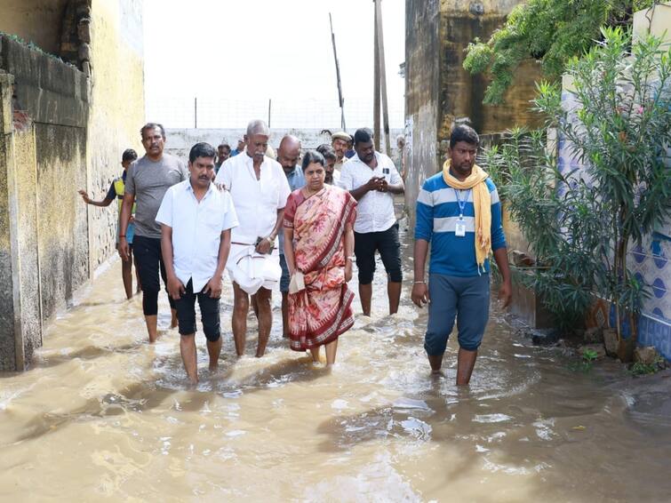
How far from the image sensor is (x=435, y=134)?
1288 cm

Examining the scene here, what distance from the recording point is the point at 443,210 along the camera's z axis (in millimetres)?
5195

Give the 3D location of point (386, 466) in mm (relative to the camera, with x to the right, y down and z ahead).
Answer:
(265, 1123, 4031)

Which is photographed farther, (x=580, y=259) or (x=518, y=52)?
(x=518, y=52)

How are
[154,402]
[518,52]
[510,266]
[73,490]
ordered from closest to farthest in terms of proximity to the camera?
[73,490] → [154,402] → [510,266] → [518,52]

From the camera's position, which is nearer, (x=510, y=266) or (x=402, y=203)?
(x=510, y=266)

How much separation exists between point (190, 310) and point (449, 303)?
1826 mm

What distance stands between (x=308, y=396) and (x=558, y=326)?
8.58 ft

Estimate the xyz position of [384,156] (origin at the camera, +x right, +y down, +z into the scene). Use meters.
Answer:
(0.50, -0.96, 7.82)

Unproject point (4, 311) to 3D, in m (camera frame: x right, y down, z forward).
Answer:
(-2.41, 0.44, 5.61)

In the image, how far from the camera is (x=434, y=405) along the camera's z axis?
5016 millimetres

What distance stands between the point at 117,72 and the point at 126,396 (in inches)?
339

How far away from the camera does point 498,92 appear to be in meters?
10.6

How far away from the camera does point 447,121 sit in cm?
1264

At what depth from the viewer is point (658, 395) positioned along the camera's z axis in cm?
507

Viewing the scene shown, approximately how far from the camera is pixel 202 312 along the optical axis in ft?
18.4

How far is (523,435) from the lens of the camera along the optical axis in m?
4.43

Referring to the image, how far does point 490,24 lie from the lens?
12.5 m

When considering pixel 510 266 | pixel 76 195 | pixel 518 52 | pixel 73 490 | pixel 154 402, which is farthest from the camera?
pixel 518 52

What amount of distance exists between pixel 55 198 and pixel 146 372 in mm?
2550

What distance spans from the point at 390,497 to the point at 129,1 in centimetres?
1234

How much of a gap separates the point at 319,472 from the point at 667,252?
3.13 metres

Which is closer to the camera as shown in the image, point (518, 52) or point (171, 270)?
point (171, 270)
